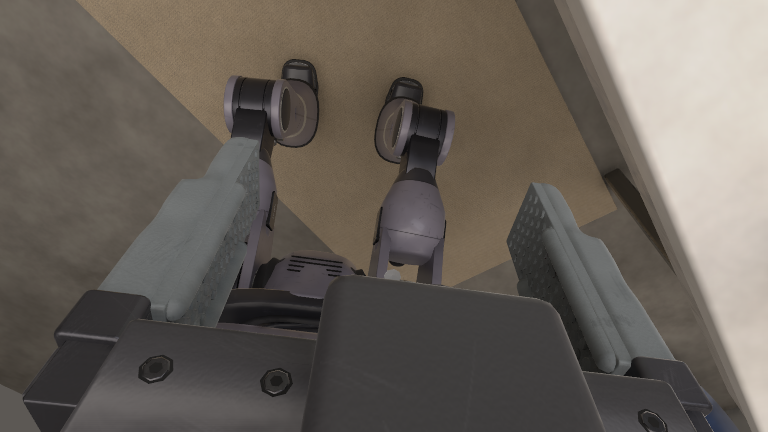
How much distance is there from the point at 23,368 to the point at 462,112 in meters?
2.325

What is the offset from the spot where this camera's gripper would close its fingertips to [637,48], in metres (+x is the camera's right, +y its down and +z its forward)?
(0.198, -0.124, 0.184)

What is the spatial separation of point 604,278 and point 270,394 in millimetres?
91

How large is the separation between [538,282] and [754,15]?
34.5 centimetres

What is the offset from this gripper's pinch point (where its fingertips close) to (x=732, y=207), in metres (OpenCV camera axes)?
(0.343, 0.000, 0.271)

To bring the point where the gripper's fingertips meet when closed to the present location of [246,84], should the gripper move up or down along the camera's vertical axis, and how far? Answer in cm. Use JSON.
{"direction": "up", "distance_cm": 22.8}

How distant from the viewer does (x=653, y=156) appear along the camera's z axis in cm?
39.9

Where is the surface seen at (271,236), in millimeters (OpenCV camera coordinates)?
(-201, 37, 773)

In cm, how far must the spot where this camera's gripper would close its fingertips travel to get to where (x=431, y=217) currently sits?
56.9

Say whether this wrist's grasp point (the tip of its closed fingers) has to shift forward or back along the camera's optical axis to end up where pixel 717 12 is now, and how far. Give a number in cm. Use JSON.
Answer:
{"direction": "forward", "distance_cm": 16.8}

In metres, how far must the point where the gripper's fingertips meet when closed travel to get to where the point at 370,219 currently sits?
1.326

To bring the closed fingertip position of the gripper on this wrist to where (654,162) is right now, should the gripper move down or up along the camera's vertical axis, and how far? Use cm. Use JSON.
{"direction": "up", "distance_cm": 4.2}

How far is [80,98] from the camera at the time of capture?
1.255 m

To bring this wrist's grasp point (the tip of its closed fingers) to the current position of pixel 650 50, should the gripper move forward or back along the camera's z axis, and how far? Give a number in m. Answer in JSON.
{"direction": "forward", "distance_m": 0.185}

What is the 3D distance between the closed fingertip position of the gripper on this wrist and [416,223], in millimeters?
557

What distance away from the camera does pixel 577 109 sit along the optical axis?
4.091ft

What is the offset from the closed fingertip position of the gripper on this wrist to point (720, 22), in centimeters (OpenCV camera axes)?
(25.4, -13.9, 17.2)

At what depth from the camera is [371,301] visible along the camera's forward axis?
0.053 m

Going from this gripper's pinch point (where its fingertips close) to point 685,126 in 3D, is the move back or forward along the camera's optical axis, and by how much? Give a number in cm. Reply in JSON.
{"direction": "forward", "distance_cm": 22.2}

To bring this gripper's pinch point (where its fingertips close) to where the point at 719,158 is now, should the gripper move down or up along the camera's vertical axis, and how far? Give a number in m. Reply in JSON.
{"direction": "up", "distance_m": 0.045}
